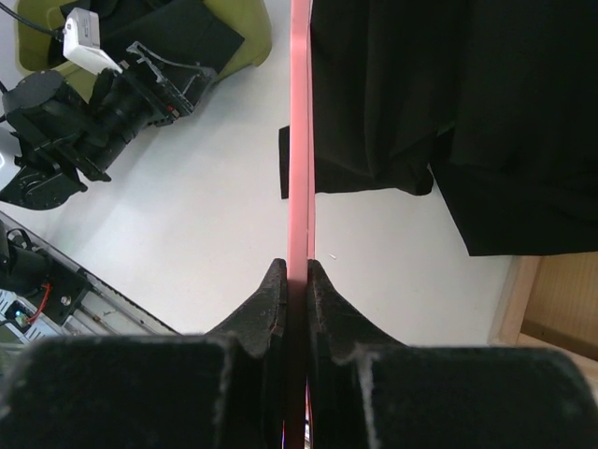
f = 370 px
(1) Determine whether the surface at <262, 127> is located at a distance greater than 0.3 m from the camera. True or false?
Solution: true
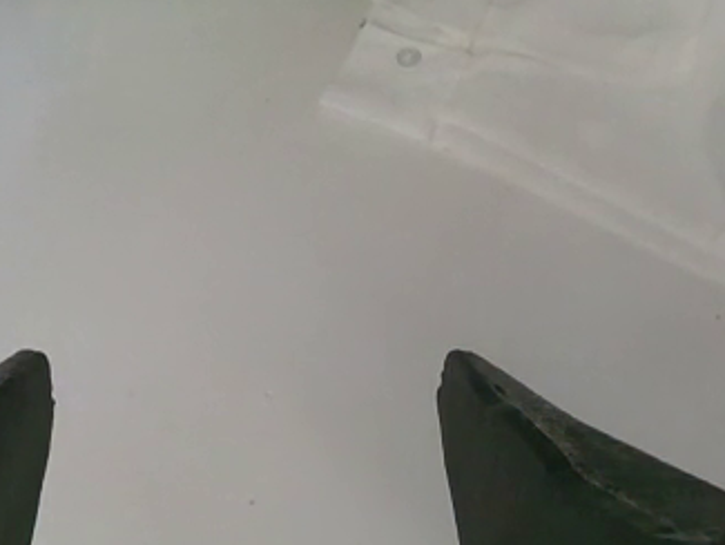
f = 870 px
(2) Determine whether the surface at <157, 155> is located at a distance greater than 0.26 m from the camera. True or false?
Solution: true
